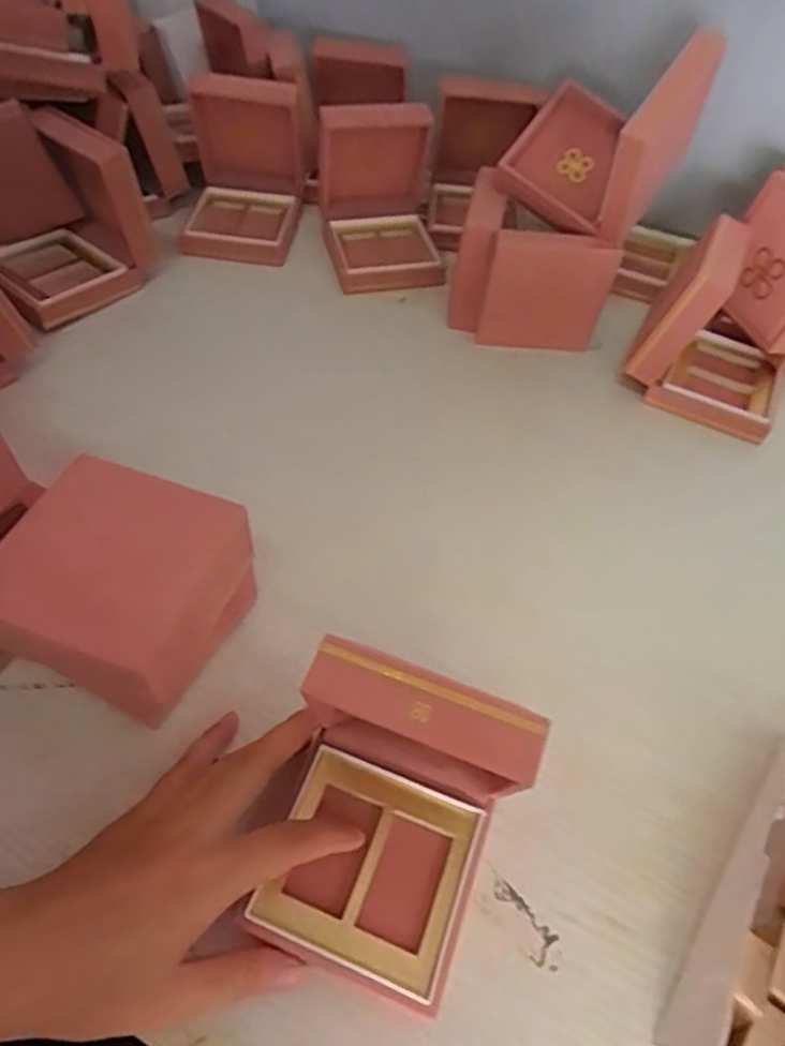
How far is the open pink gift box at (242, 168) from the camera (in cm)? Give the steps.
Endpoints: (250, 78), (240, 262)
Actual span ≈ 15.9 cm
Apparent span = √((250 − 240)² + (262 − 78)²) = 184 px
Focal length ≈ 650 px
Depth = focal length × actual span ÷ apparent span = 650 × 15.9 ÷ 184 = 56.2 cm
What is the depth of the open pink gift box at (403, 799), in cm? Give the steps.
Endpoints: (442, 675), (319, 966)
Actual span ≈ 12.4 cm
Apparent span = √((442 − 319)² + (966 − 675)²) = 316 px
Depth = focal length × actual span ÷ apparent span = 650 × 12.4 ÷ 316 = 25.5 cm
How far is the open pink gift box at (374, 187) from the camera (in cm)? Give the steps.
Endpoints: (372, 103), (387, 291)
Actual span ≈ 15.6 cm
Apparent span = √((387 − 372)² + (291 − 103)²) = 189 px
Depth = focal length × actual span ÷ apparent span = 650 × 15.6 ÷ 189 = 53.7 cm
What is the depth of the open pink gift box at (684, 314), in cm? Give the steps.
Endpoints: (747, 227), (672, 413)
Actual span ≈ 14.5 cm
Apparent span = √((747 − 672)² + (413 − 227)²) = 201 px
Depth = focal length × actual span ÷ apparent span = 650 × 14.5 ÷ 201 = 46.9 cm
